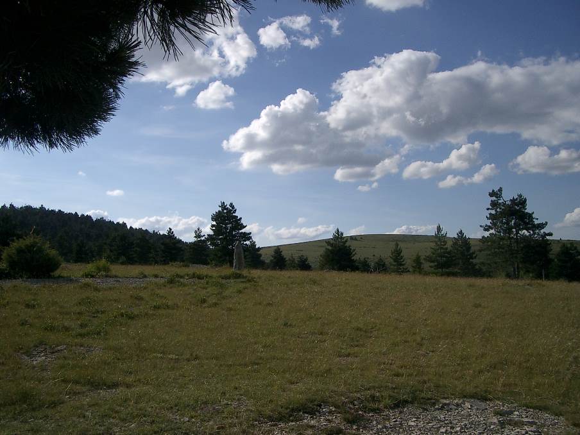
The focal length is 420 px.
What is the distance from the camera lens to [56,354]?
7.25 m

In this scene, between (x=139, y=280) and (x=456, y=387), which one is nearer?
(x=456, y=387)

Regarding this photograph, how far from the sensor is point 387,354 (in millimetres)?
7867

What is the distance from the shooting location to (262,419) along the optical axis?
15.3 ft

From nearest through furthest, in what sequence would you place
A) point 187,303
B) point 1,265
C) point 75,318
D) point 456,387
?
point 456,387
point 75,318
point 187,303
point 1,265

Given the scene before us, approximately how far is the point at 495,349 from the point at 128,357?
6.96 meters

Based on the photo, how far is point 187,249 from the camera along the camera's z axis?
188ft

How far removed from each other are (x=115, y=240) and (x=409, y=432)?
2221 inches

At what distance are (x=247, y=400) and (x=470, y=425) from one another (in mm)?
2665

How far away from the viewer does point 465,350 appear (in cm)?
817

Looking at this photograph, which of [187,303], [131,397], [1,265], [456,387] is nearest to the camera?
[131,397]

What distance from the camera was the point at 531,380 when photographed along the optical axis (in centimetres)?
672

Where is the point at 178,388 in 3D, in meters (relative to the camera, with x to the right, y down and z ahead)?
(-1.51, 2.30, 5.61)

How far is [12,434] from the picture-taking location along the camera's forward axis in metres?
4.00

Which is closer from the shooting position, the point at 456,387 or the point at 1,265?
the point at 456,387

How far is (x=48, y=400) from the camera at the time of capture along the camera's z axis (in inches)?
196

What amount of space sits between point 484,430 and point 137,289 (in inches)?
438

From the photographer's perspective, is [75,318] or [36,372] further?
[75,318]

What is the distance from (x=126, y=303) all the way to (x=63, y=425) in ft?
23.8

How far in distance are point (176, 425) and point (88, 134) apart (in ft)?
10.6

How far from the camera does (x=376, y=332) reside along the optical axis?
9.51 meters

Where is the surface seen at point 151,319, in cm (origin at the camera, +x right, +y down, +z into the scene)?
(-332, 245, 996)

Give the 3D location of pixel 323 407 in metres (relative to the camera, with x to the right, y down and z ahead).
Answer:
(0.40, 2.33, 5.10)
